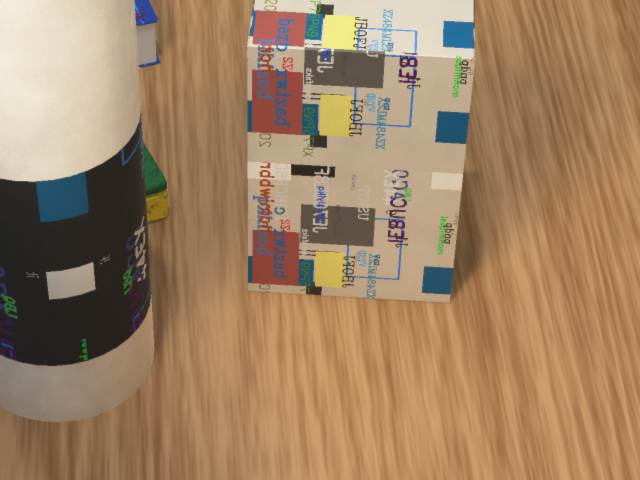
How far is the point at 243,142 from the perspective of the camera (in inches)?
40.80

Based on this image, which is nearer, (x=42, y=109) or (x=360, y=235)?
(x=42, y=109)

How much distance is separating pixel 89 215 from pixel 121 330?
3.21 inches

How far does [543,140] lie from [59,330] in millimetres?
324

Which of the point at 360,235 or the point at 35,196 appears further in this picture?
the point at 360,235

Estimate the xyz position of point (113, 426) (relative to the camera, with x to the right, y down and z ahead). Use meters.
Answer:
(-0.097, 0.088, 0.891)

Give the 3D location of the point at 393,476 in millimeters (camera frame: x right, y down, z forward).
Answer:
(34, 109, 874)

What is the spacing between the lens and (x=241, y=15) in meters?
1.12

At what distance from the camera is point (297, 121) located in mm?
874

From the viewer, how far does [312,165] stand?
893mm

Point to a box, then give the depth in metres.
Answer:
[357,145], 0.882 metres

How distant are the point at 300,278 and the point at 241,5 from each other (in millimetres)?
240

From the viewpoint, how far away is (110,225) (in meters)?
0.82

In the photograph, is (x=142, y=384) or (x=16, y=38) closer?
(x=16, y=38)

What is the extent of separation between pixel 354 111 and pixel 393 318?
5.00 inches

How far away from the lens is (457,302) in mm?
954

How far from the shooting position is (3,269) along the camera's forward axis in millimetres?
824

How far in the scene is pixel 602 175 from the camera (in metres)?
1.02
